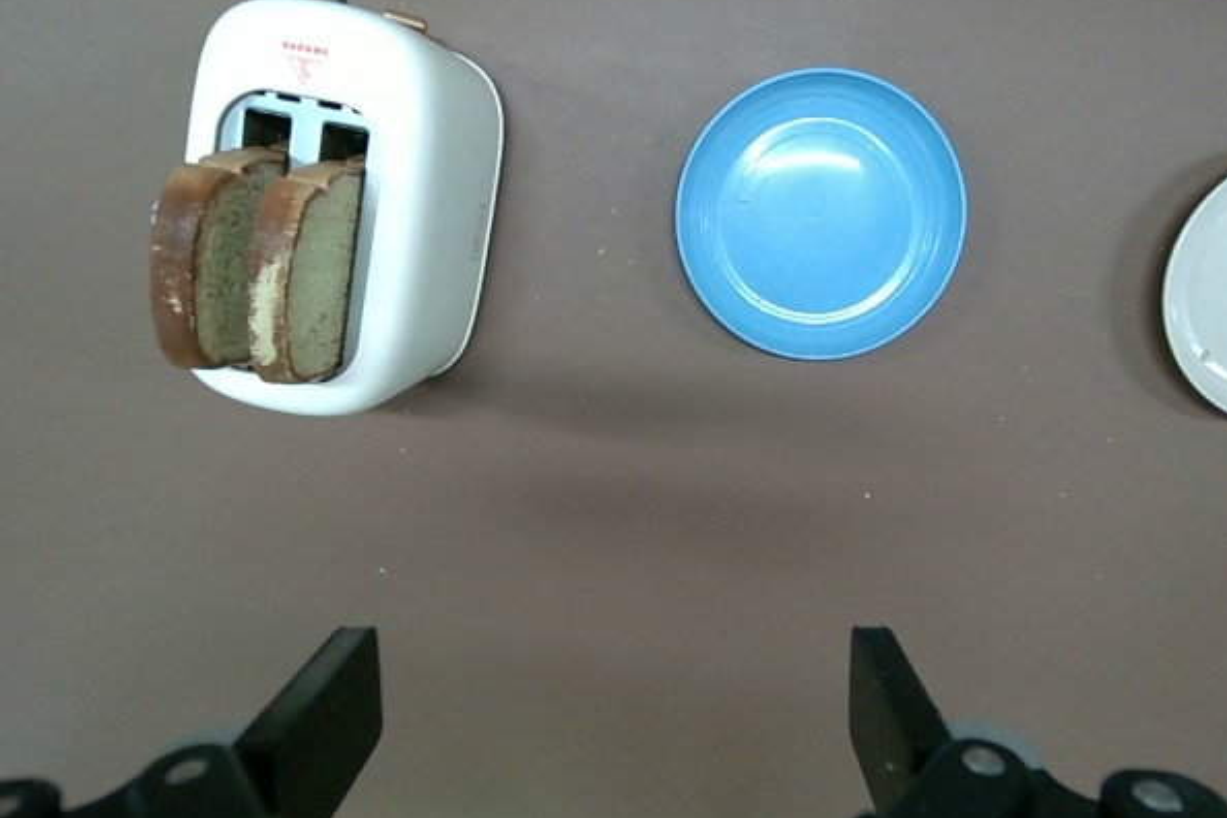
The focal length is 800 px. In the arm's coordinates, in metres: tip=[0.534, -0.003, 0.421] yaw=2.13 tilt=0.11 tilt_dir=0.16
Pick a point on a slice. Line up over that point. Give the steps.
Slice: pixel (209, 203)
Going straight down, the gripper lands at: (678, 316)
Offset right in the picture ≈ -0.202 m
Offset up in the picture ≈ 0.090 m
Picture right, in the arm's axes = (cos(yaw), sin(yaw)) = (cos(2.13), sin(2.13)) = (-0.531, 0.848)
Picture up, in the arm's axes = (-sin(yaw), cos(yaw)) = (-0.848, -0.531)
Move = offset right * picture right + offset up * picture up = -0.202 * (-0.531, 0.848) + 0.090 * (-0.848, -0.531) = (0.031, -0.219) m
Goal = tip + move = (0.534, -0.003) + (0.031, -0.219) = (0.565, -0.222) m
Distance to move = sqrt(0.031^2 + (-0.219)^2) = 0.221 m
Lined up already (within 0.02 m)? 0.221 >= 0.02, so no
